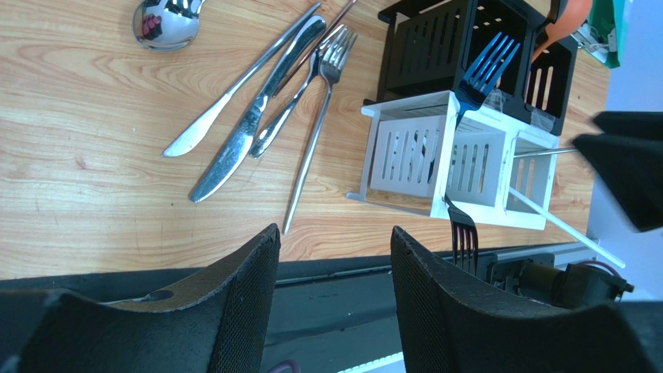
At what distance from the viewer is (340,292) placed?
404mm

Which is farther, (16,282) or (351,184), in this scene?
(351,184)

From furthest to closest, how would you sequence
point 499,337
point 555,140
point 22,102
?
point 555,140 → point 22,102 → point 499,337

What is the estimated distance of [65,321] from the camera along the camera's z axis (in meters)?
0.036

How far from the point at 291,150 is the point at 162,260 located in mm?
160

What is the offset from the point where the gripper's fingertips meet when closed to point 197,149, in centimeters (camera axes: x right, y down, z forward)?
(-12.5, -5.5, 15.5)

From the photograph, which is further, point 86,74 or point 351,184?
point 351,184

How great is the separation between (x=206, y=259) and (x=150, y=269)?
0.156 feet

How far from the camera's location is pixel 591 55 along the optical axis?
655 mm

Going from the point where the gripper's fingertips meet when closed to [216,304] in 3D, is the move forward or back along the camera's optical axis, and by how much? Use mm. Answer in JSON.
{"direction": "back", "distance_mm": 79}

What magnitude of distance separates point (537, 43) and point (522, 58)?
0.156 ft

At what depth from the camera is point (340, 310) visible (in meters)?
0.406

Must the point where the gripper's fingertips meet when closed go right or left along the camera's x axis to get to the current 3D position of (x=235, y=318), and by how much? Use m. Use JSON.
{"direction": "left", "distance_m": 0.024}

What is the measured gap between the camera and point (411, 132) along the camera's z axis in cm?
33.2

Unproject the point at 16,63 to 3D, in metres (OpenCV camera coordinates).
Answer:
(-0.226, -0.089, 0.236)

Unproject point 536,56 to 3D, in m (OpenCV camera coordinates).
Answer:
(0.218, -0.145, 0.362)

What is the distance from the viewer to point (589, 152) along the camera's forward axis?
250 millimetres

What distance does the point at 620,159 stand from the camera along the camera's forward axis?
237mm

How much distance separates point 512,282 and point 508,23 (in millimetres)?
427

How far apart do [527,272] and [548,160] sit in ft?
0.910

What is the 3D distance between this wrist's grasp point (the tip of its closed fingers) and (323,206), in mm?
231

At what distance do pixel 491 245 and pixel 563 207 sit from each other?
233 millimetres

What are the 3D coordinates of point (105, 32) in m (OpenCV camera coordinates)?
(-0.180, -0.123, 0.259)

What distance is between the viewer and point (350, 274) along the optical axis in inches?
16.27

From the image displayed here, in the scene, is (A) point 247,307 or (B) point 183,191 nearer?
(A) point 247,307

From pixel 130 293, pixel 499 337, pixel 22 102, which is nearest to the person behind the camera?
pixel 499 337

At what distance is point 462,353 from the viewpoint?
0.064m
